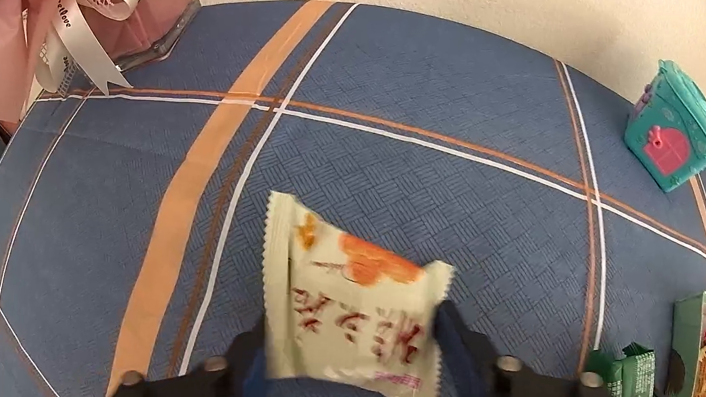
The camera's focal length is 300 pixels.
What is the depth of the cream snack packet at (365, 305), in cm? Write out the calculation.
Physical size ≈ 6.6 cm
Opposite edges: (263, 282), (433, 321)
Apparent size = √((433 - 263)² + (321 - 282)²) = 174 px
Distance from the camera = focal length × physical size / apparent size = 300 × 6.6 / 174 = 11.4 cm
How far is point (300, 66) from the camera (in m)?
0.18
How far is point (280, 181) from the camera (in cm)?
14.3
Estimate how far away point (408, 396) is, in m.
0.10
